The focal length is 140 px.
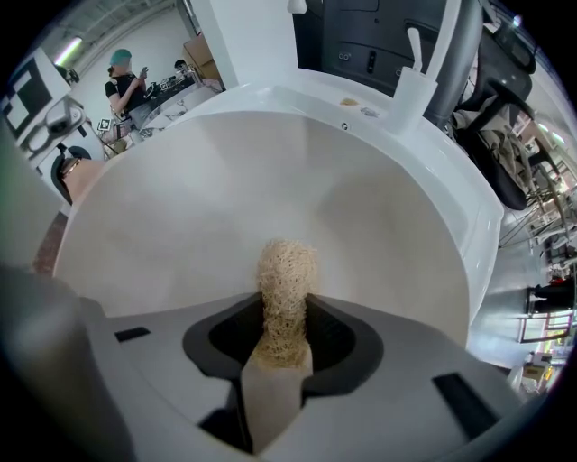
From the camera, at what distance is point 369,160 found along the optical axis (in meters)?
0.125

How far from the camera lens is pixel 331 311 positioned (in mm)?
66

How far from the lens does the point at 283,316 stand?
8.5 cm

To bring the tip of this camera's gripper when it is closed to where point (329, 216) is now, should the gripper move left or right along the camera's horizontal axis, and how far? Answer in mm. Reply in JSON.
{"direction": "right", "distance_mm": 57}

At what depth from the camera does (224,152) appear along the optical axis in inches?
5.22

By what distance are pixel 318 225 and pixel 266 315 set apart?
0.344 ft

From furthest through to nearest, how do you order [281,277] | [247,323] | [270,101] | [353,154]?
[270,101], [353,154], [281,277], [247,323]

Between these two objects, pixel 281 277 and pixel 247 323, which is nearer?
pixel 247 323

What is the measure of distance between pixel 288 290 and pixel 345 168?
0.138 meters

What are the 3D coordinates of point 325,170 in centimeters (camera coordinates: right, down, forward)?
(4.6, -6.7, 14.8)

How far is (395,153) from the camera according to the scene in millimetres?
177

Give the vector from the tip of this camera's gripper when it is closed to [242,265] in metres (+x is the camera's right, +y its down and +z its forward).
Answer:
(-0.038, -0.014, 0.026)

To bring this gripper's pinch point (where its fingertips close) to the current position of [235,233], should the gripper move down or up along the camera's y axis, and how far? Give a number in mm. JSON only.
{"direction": "up", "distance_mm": 47}

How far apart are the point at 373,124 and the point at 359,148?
0.149m

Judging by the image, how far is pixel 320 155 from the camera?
0.144 m

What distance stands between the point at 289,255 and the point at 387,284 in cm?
11.0

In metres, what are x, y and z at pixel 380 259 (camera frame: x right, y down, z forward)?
(0.101, 0.034, 0.126)

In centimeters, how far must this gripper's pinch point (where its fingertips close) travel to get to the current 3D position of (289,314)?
2.5

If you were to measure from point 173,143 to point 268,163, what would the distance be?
0.105m

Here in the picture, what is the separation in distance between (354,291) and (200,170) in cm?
20.8

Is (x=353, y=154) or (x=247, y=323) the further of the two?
(x=353, y=154)

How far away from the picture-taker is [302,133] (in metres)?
0.135

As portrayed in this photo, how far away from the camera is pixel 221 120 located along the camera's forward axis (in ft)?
0.372

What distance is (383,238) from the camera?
0.431 ft

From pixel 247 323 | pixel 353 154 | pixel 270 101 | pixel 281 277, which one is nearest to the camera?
pixel 247 323

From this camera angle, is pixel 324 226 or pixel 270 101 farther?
pixel 270 101

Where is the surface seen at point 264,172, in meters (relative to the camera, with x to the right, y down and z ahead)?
(-0.025, -0.063, 0.150)
